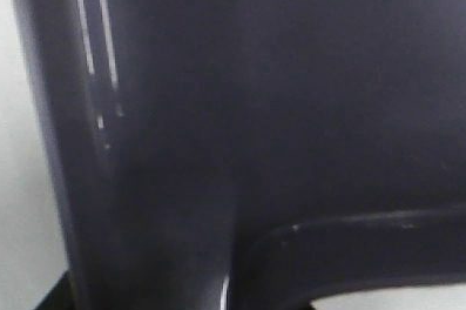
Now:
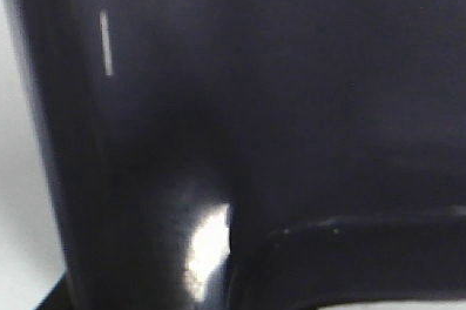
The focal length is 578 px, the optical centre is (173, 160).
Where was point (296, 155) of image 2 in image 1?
[380, 175]
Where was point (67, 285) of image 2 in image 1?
on the gripper
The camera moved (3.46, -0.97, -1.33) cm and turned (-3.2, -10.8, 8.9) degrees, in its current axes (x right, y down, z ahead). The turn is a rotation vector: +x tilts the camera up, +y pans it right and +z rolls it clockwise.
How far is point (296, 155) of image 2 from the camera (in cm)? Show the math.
Match in image 1: (380, 175)
Lens distortion: small
Corrected for the turn = (380, 175) rotated by (3.2, 10.8, -8.9) degrees = (511, 98)
Parallax in x = 511 - 296 = 215 px
Pixels from centre = 511 - 173 = 338 px
Depth = (focal length * move right - pixels from centre * move ahead) / parallax = (578 * 3.46 - 338 * (-1.33)) / 215 = (1999.88 - (-449.54)) / 215 = 2449.42 / 215 = 11.4 cm
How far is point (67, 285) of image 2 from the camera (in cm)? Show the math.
Match in image 1: it moves with the camera, so can't triangulate
Estimated depth ≈ 10.7 cm
